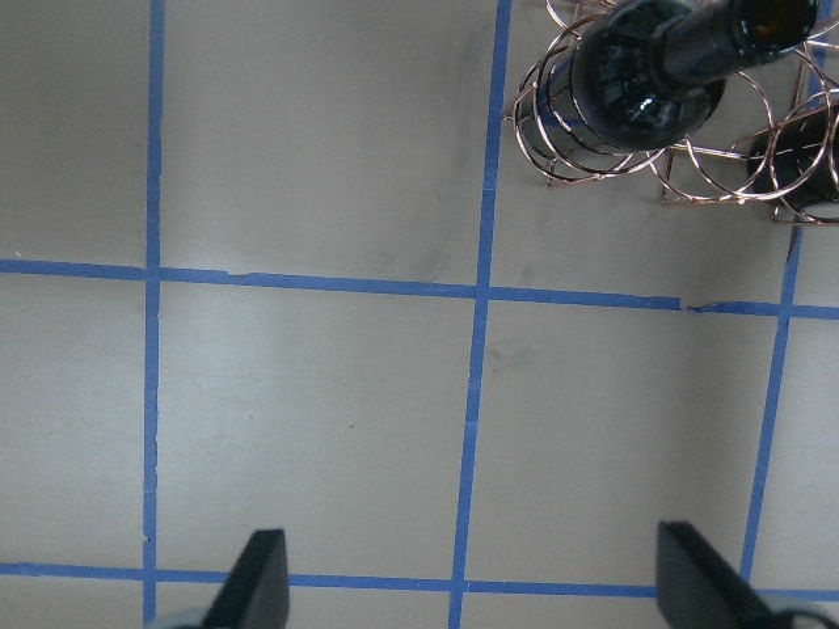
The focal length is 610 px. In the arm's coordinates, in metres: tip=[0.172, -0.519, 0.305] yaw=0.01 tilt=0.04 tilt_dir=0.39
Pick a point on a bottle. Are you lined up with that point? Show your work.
Bottle: pixel (639, 84)
Spot straight below the gripper: (426, 359)
Offset right in the image ≈ 0.086 m
Offset up in the image ≈ 0.148 m
Image right, in the arm's axes = (cos(yaw), sin(yaw)) = (cos(0.01), sin(0.01)) = (1.000, 0.010)
Image up, in the arm's axes = (-sin(yaw), cos(yaw)) = (-0.010, 1.000)
Move = offset right × image right + offset up × image up = 0.086 × (1.000, 0.010) + 0.148 × (-0.010, 1.000) = (0.085, 0.149) m
New position = tip + move = (0.172, -0.519) + (0.085, 0.149) = (0.257, -0.370) m
Distance to move = √(0.085² + 0.149²) = 0.172 m
Lined up (within 0.02 m)? 0.172 ≥ 0.02, so no
